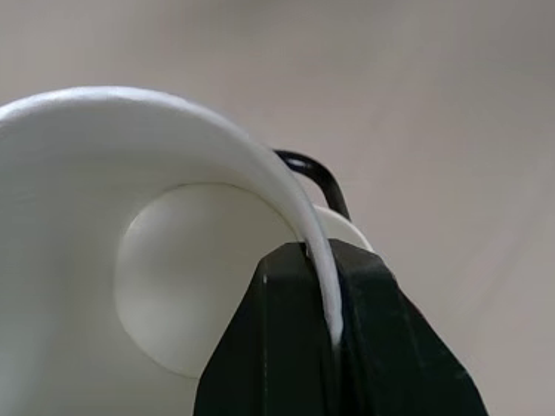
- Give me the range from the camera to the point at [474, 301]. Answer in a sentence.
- The point at [474, 301] has a depth from the camera of 10.8 inches.
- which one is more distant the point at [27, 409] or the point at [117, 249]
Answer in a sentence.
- In this photo, of the point at [27, 409] and the point at [117, 249], the more distant one is the point at [117, 249].
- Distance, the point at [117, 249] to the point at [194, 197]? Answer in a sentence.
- The vector from the point at [117, 249] to the point at [194, 197] has a length of 1.0 inches.
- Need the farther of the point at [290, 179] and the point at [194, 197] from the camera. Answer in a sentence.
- Ranking the point at [290, 179] and the point at [194, 197] by depth, the farther comes out as the point at [194, 197].
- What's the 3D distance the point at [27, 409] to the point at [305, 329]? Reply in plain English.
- Straight-line distance, the point at [27, 409] to the point at [305, 329]: 2.6 inches.
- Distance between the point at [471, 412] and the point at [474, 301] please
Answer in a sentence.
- Between the point at [471, 412] and the point at [474, 301], the distance is 8.8 inches.
